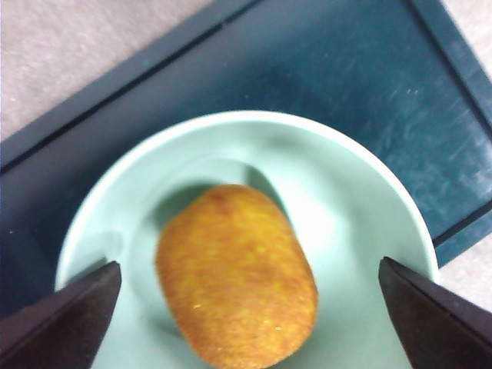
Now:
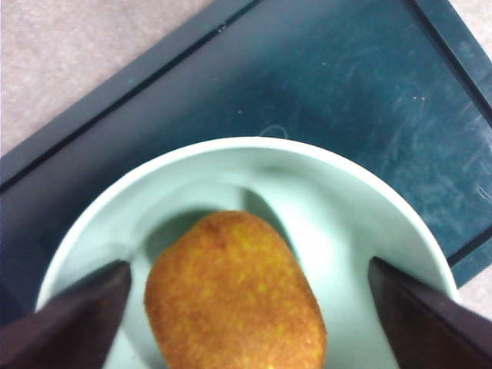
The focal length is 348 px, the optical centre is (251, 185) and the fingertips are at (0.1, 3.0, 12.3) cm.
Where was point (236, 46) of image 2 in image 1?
[247, 35]
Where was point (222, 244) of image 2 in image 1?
[226, 211]
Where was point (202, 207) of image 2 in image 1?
[208, 181]
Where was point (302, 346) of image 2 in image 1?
[296, 302]
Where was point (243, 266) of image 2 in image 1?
[245, 230]
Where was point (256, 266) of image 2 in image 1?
[256, 231]
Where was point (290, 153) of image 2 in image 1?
[291, 128]
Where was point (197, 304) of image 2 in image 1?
[202, 262]
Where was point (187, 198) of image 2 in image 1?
[193, 173]
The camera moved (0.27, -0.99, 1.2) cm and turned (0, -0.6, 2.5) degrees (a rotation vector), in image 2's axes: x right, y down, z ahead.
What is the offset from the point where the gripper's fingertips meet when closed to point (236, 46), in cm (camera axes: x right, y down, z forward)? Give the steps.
Same point in image 1: (247, 35)
Lens distortion: small
With the camera's turn undone = (247, 35) rotated by (0, 0.6, -2.5) degrees = (244, 35)
Parallax in y = 35 − 46 = -11 px
Pixels from centre = 35 − 185 = -150 px
Depth = (focal length × move down − pixels from centre × move ahead) ÷ parallax = (348 × (-0.99) − (-150) × 1.2) ÷ (-11) = (-344.52 − (-180)) ÷ (-11) = -164.52 ÷ (-11) = 15.0 cm
Right of the camera = (x − centre x) × depth ÷ focal length = (236 − 251) × 15.0 ÷ 348 = -0.6 cm
Down from the camera = (y − centre y) × depth ÷ focal length = (46 − 185) × 15.0 ÷ 348 = -6.0 cm
From the fingertips = (right, down, depth) − fingertips = (-0.6, -6.0, 15.0) − (0.1, 3.0, 12.3) = (-0.7, -9.0, 2.7) cm
Between the fingers? no
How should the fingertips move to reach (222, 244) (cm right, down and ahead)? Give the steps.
Same point in image 1: (226, 211)
Lens distortion: small
With the camera's turn undone = (226, 211) rotated by (0, 0.6, -2.5) degrees = (231, 212)
Parallax in y = 212 − 244 = -32 px
Pixels from centre = 212 − 185 = 27 px
Depth = (focal length × move down − pixels from centre × move ahead) ÷ parallax = (348 × (-0.99) − 27 × 1.2) ÷ (-32) = (-344.52 − 32.4) ÷ (-32) = -376.92 ÷ (-32) = 11.8 cm
Right of the camera = (x − centre x) × depth ÷ focal length = (222 − 251) × 11.8 ÷ 348 = -1.0 cm
Down from the camera = (y − centre y) × depth ÷ focal length = (244 − 185) × 11.8 ÷ 348 = 2.0 cm
From the fingertips = (right, down, depth) − fingertips = (-1.0, 2.0, 11.8) − (0.1, 3.0, 12.3) = (-1.1, -1.0, -0.5) cm
Between the fingers? maybe
